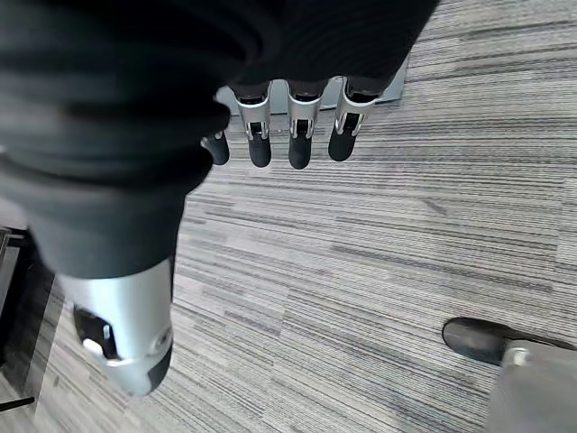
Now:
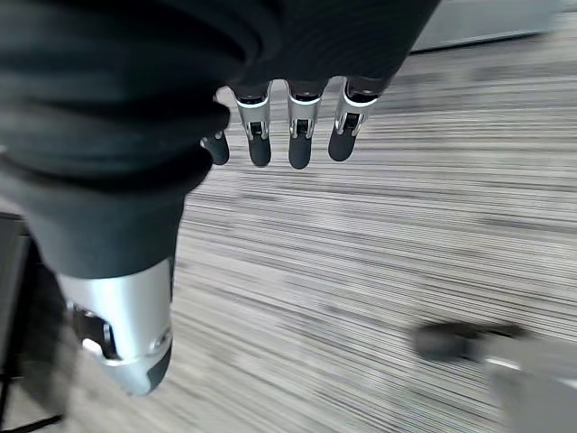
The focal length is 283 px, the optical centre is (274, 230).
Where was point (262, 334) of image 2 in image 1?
[185, 337]
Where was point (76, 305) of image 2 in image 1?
on the gripper
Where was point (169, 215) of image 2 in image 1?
on the gripper
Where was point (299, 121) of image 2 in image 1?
on the gripper
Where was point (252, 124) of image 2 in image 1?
on the gripper
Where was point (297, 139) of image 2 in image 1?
on the gripper
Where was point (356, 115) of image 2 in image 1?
on the gripper
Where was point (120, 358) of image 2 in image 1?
on the gripper
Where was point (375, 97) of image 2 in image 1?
on the gripper
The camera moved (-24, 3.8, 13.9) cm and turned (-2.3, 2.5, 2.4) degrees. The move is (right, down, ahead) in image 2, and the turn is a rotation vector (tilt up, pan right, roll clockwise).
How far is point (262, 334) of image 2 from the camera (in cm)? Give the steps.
Same point in image 1: (185, 337)
Lens distortion: small
Without the rotation = (185, 337) rotated by (2.3, -2.5, -2.4) degrees = (177, 330)
Shift in x = 177 − 262 = -85 px
Pixels from centre = 177 − 274 = -97 px
Depth = (focal length × move right − pixels from centre × move ahead) ÷ shift = (283 × (-24) − (-97) × 13.9) ÷ (-85) = (-6792 − (-1348.3)) ÷ (-85) = -5443.7 ÷ (-85) = 64.0 cm
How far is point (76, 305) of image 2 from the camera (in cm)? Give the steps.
Same point in image 1: it moves with the camera, so can't triangulate
Estimated depth ≈ 6.3 cm
